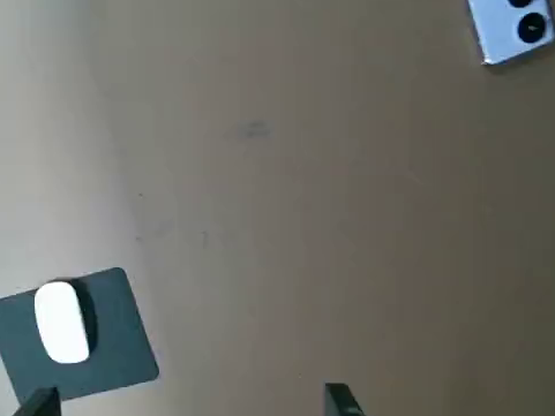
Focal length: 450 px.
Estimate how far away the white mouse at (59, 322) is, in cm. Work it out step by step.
Actual size ≈ 11.0 cm
Endpoints: (52, 283), (68, 363)
Size in the image = √((68 − 52)² + (363 − 283)²) = 82 px
Depth = focal length × actual size / size in the image = 450 × 11.0 / 82 = 60.4 cm
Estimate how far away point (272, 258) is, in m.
0.563
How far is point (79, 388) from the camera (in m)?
0.614
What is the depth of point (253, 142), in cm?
53.9
